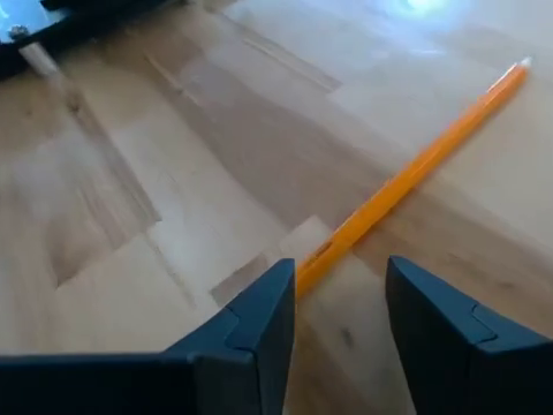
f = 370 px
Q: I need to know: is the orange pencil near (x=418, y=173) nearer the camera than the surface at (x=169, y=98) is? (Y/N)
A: Y
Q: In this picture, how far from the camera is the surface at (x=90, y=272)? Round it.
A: 14 cm
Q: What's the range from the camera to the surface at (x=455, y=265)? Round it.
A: 11 cm
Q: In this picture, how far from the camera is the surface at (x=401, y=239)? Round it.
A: 12 cm
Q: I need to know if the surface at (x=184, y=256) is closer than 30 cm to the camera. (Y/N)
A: Y
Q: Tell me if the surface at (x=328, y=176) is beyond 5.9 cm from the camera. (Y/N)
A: Y
